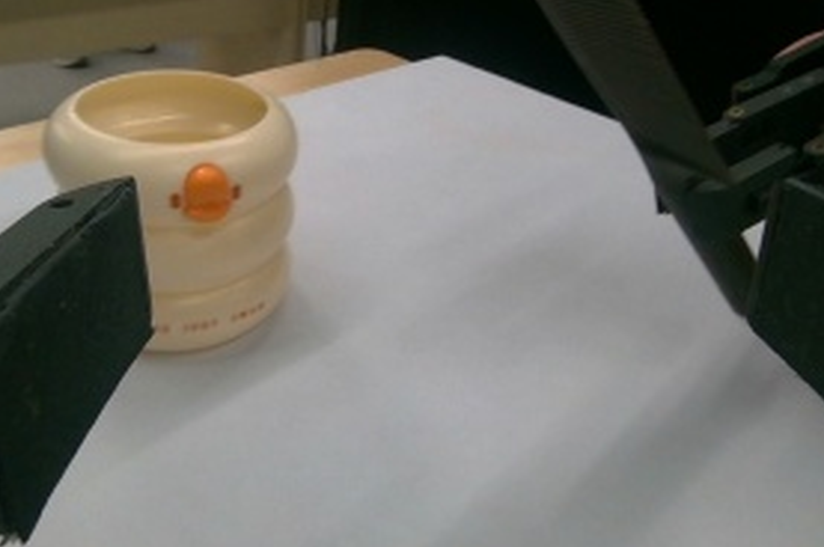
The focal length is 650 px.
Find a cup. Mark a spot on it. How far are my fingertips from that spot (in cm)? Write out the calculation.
Where the fingertips would meet: at (435, 236), depth: about 11.4 cm
Cup: at (182, 129), depth: about 31.4 cm
Ahead = object depth - fingertip depth = 31.4 - 11.4 = 20.0 cm
Right of the fingertips: about -10.6 cm
Down from the fingertips: about -3.9 cm
Distance = sqrt(ahead^2 + right^2 + down^2) = sqrt(20.0^2 + (-10.6)^2 + (-3.9)^2) = 23.0 cm
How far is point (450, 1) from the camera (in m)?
1.46
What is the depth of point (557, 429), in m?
0.27
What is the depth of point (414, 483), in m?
0.24
